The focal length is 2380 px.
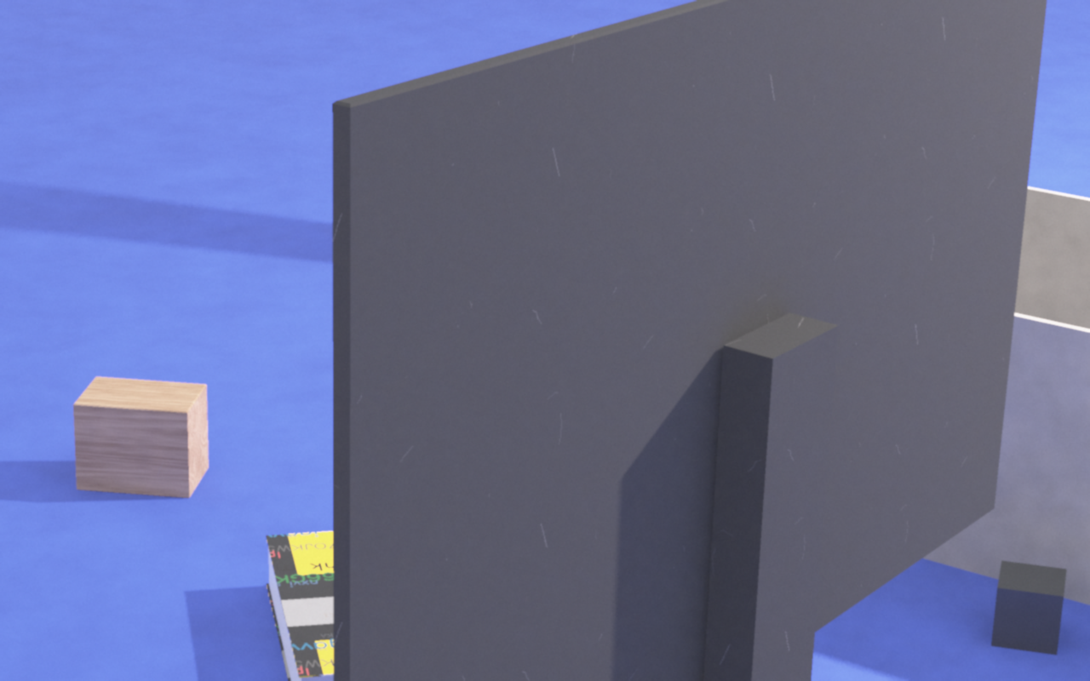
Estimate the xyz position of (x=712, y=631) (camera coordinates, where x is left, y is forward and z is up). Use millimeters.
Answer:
(-75, 1066, -130)

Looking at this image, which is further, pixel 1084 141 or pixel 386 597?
pixel 1084 141

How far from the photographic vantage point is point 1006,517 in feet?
4.72

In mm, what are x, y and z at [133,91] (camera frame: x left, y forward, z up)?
(432, 2495, 261)

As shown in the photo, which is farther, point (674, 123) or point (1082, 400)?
point (1082, 400)

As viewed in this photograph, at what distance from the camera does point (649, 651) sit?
103.3cm

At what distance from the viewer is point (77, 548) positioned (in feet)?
4.78

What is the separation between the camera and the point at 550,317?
911 mm

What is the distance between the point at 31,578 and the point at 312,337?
0.44 meters

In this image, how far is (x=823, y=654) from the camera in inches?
53.38

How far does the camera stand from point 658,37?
92.6 cm

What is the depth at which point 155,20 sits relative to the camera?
2.81m

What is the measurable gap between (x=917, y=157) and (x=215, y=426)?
67.0cm

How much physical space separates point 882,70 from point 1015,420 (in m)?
0.40

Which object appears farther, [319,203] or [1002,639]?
[319,203]

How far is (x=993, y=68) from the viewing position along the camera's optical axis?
46.32 inches

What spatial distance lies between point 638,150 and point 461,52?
179.2 centimetres

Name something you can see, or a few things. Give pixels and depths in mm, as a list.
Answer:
- block (1029, 607): 1357 mm
